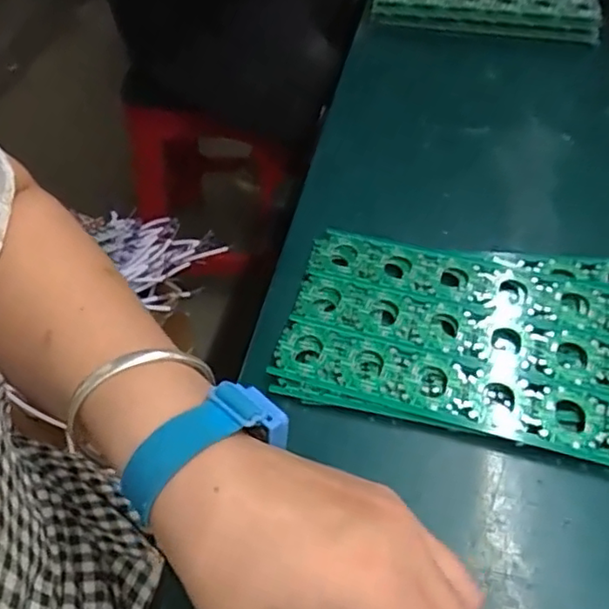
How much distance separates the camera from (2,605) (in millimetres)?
198

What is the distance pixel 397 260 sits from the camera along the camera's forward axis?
1.292 ft

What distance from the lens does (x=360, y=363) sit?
340 millimetres

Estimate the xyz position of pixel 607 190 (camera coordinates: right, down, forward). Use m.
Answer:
(0.236, -0.089, 0.505)

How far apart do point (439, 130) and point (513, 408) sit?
27.2 centimetres

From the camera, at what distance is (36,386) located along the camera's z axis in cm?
27.6

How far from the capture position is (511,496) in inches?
11.75

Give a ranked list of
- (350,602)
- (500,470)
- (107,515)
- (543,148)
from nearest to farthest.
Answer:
(350,602)
(500,470)
(107,515)
(543,148)

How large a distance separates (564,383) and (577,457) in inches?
1.62

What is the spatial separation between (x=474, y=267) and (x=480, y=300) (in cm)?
2.5

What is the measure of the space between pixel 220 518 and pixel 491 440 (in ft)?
0.550

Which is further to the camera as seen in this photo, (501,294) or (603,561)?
(501,294)

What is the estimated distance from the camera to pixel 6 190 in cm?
29.1

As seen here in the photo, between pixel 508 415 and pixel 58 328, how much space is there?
0.730 feet

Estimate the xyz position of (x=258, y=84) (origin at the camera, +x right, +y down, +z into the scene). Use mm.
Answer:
(-90, -423, 1205)

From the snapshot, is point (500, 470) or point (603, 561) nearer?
point (603, 561)

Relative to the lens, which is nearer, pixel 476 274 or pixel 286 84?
pixel 476 274

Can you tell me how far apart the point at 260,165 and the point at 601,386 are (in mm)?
1044

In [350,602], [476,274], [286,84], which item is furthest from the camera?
[286,84]

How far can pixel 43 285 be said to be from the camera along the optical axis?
0.918ft

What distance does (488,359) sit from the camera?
0.344 m

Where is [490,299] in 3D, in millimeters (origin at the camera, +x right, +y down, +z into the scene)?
(109, -3, 376)

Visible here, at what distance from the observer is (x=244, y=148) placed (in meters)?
1.450
